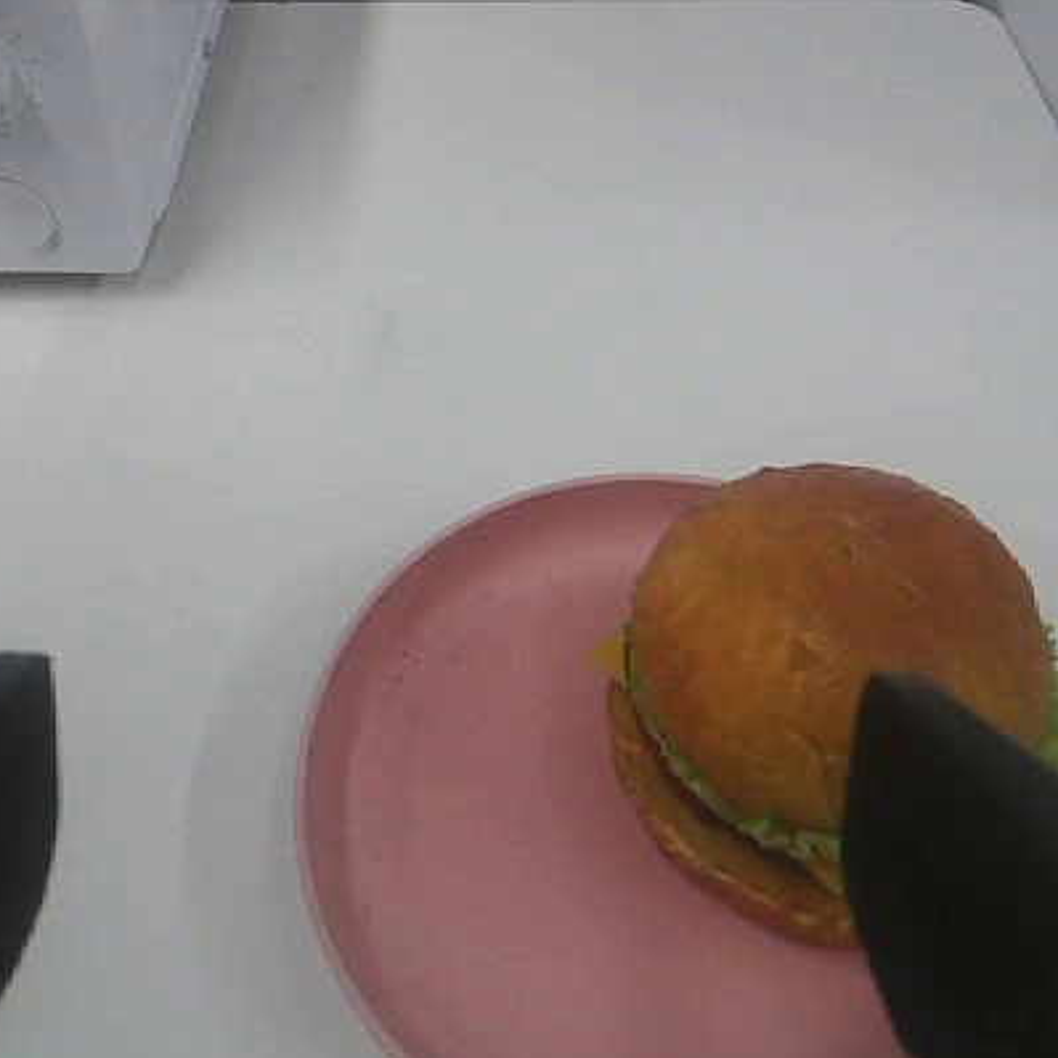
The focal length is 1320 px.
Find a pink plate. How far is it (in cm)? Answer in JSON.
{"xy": [494, 860], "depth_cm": 36.2}
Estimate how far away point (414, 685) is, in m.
0.398
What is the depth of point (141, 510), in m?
0.462
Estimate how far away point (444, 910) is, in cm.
35.2
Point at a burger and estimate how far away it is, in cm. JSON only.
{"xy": [831, 682], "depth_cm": 29.4}
